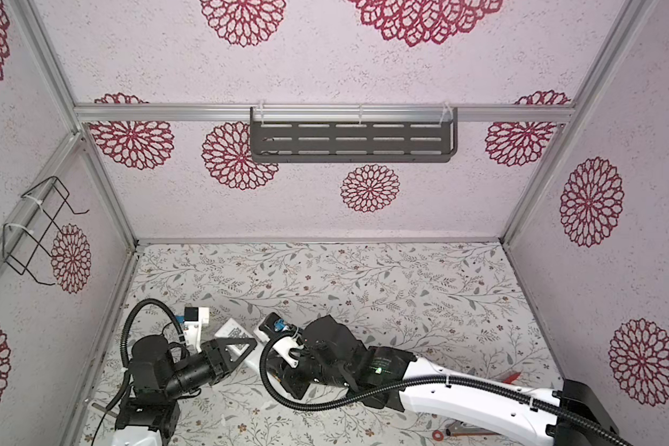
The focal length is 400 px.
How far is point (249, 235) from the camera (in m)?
1.27
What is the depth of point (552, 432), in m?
0.43
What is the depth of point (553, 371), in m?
0.96
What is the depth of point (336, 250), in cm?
121.4
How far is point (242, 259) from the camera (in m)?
1.19
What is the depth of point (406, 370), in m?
0.55
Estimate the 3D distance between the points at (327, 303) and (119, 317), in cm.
56.8
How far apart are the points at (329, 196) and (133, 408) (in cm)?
78.2
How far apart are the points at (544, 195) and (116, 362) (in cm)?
121.8
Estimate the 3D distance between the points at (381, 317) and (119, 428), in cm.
69.7
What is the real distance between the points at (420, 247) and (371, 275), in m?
0.20
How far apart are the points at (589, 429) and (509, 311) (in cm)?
71.5
